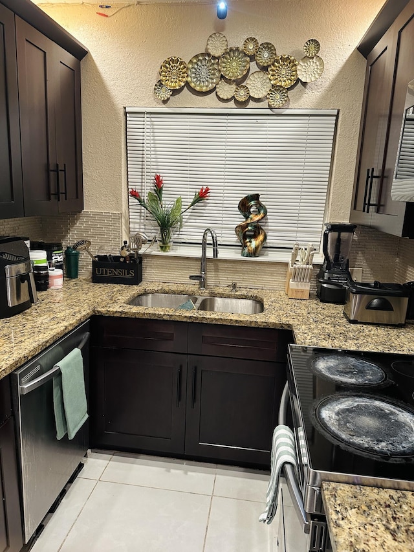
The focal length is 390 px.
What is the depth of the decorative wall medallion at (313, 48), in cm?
235.7
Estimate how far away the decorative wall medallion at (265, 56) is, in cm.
240.0
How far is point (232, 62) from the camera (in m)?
2.436
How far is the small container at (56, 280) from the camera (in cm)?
242.8
